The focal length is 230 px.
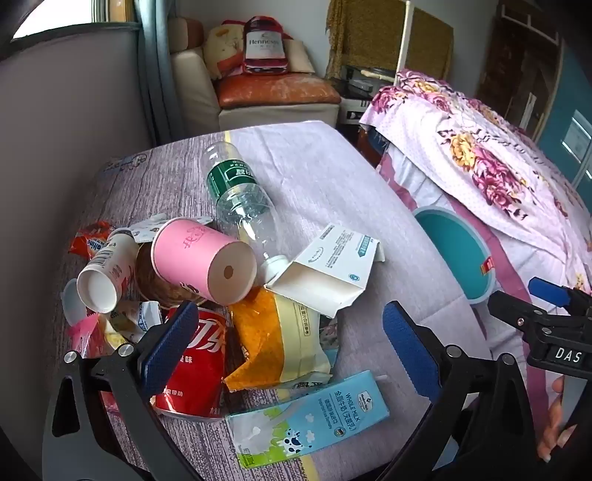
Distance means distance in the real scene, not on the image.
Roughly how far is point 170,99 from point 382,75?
127.4 cm

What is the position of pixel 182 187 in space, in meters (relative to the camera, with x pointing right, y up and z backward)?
(-0.176, 0.088, -0.336)

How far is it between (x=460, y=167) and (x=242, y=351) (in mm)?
590

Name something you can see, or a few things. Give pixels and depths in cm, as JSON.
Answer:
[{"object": "flattened blue milk carton", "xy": [307, 418], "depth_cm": 13.2}, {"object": "white open-ended box", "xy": [329, 274], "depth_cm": 17.1}, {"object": "orange cushion", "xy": [278, 89], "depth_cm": 96.1}, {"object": "table", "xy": [315, 167], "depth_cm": 37.9}, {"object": "small white cup", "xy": [104, 278], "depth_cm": 13.7}, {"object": "green label", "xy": [232, 177], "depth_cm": 25.3}]

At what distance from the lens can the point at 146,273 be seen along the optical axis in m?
0.21

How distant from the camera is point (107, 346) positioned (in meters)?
0.14

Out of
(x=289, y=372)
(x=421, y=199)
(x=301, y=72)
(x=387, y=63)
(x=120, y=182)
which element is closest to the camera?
(x=289, y=372)

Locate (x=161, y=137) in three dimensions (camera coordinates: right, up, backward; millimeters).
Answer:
(-626, 505, -903)

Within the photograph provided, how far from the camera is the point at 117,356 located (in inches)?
2.25

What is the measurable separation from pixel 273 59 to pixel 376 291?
4.474 ft

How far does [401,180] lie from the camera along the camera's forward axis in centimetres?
66.3

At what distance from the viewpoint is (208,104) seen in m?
0.88

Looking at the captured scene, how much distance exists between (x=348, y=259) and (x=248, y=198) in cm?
12.5

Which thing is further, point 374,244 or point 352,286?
point 374,244

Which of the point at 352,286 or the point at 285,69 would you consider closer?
the point at 352,286

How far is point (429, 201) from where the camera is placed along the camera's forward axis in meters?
0.59

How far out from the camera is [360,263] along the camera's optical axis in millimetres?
192

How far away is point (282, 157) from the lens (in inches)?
15.43
